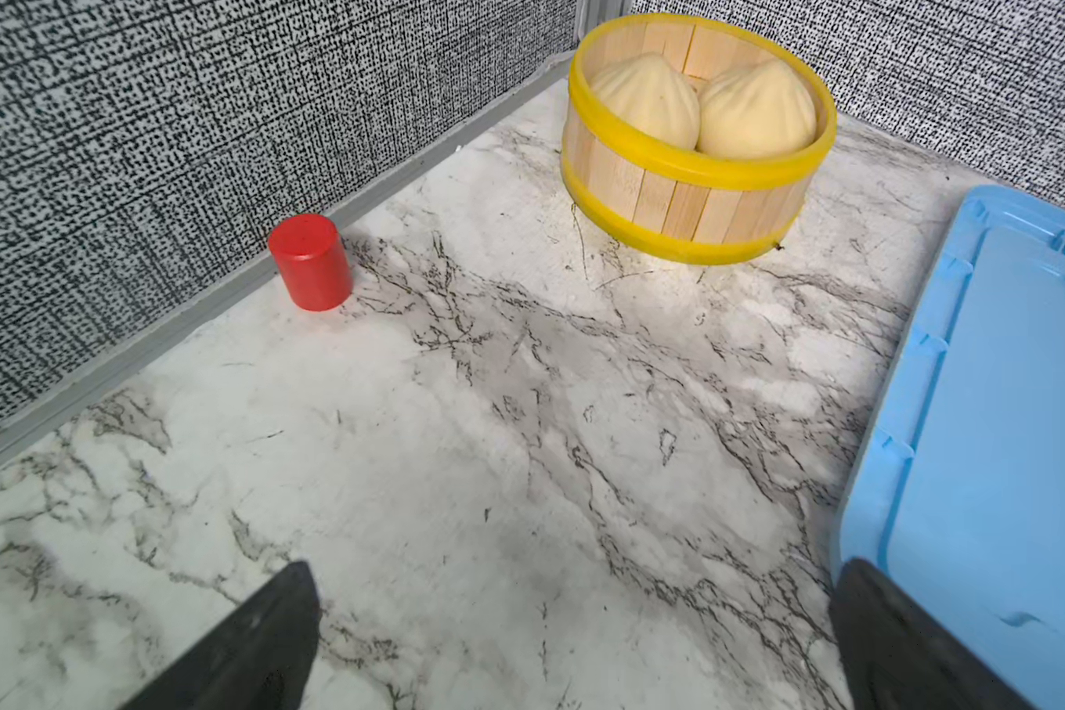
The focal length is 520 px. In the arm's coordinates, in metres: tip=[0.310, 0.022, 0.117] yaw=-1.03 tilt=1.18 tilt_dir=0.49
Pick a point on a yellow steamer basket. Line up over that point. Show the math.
Yellow steamer basket: pixel (688, 206)
Where the gripper would land: (526, 683)
Offset right in the picture ~ 0.076 m
Offset up in the picture ~ 0.196 m
Picture right, in the arm's axes = (cos(yaw), sin(yaw)) = (cos(-1.03), sin(-1.03)) = (0.515, -0.857)
Picture up, in the arm's axes = (-sin(yaw), cos(yaw)) = (0.857, 0.515)
Move = offset right * picture right + offset up * picture up = 0.076 * (0.515, -0.857) + 0.196 * (0.857, 0.515) = (0.207, 0.036) m
Goal = tip + move = (0.310, 0.022) + (0.207, 0.036) = (0.517, 0.058) m
Distance to move = sqrt(0.207**2 + 0.036**2) = 0.210 m
Lined up to begin with (within 0.02 m)? 0.210 >= 0.02, so no
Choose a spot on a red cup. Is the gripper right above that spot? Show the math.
Red cup: pixel (308, 251)
Where the gripper would land: (526, 683)
Offset right in the picture ~ -0.109 m
Offset up in the picture ~ 0.147 m
Picture right, in the arm's axes = (cos(yaw), sin(yaw)) = (cos(-1.03), sin(-1.03)) = (0.515, -0.857)
Picture up, in the arm's axes = (-sin(yaw), cos(yaw)) = (0.857, 0.515)
Move = offset right * picture right + offset up * picture up = -0.109 * (0.515, -0.857) + 0.147 * (0.857, 0.515) = (0.070, 0.169) m
Goal = tip + move = (0.310, 0.022) + (0.070, 0.169) = (0.380, 0.191) m
Distance to move = sqrt(0.070**2 + 0.169**2) = 0.183 m
Lined up (within 0.02 m)? 0.183 >= 0.02, so no
